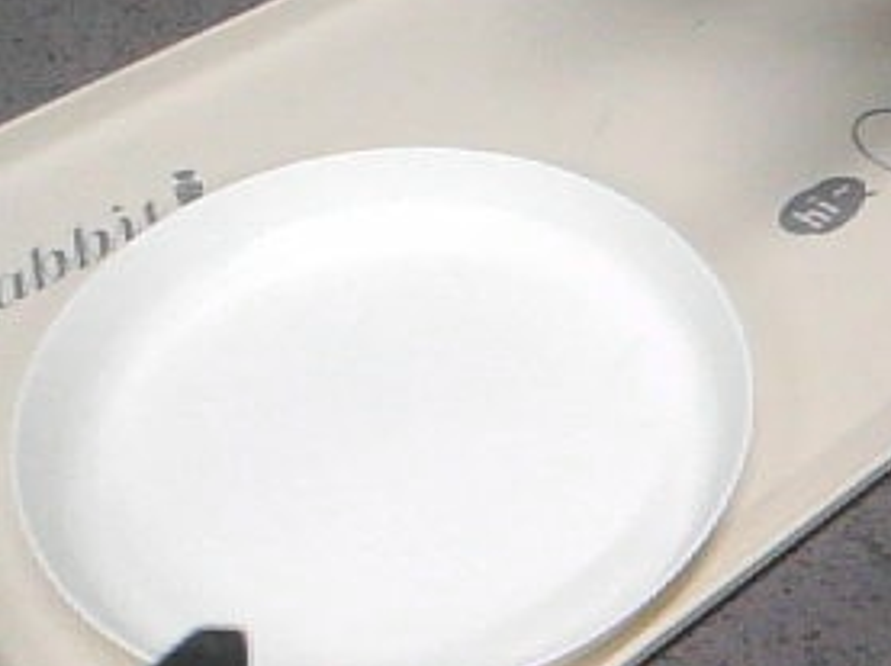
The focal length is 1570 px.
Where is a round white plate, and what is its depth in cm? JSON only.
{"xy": [397, 413], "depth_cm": 41.1}
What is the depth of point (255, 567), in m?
0.38
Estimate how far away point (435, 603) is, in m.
0.37
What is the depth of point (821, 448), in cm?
40.4
